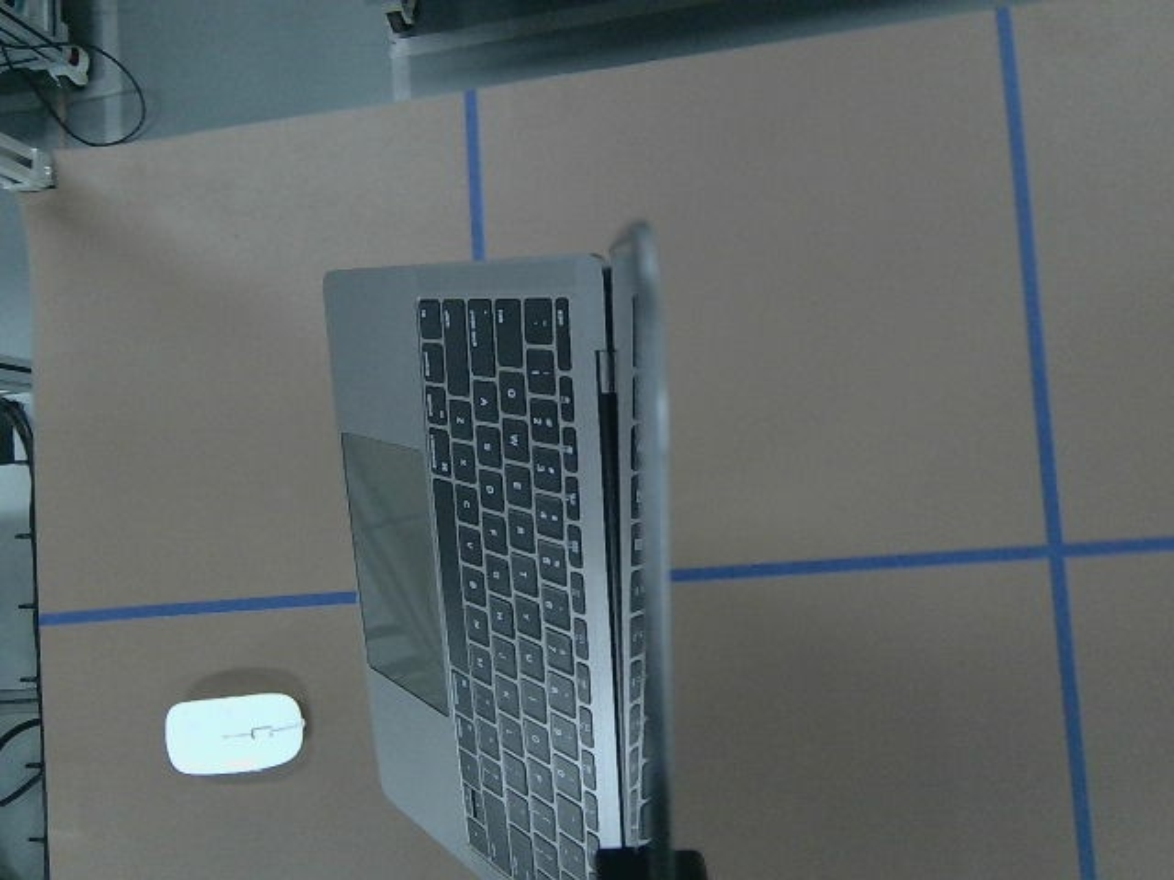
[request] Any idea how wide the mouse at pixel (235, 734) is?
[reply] roughly 2 inches
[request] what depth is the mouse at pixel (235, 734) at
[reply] roughly 23 inches
